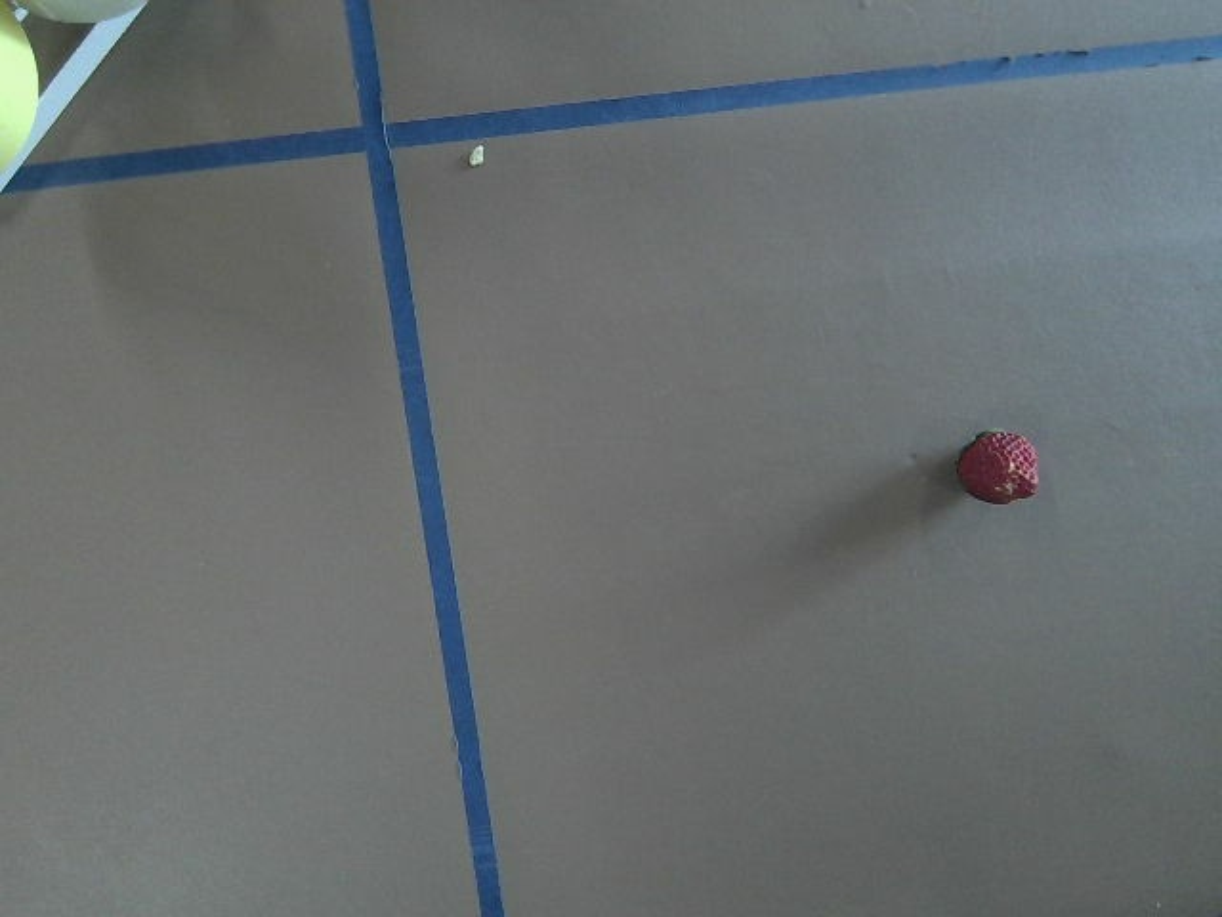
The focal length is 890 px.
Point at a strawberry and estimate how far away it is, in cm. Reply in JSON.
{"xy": [999, 463], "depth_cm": 35.7}
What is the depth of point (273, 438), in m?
0.360
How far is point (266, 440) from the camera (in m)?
0.360
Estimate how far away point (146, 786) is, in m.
0.367
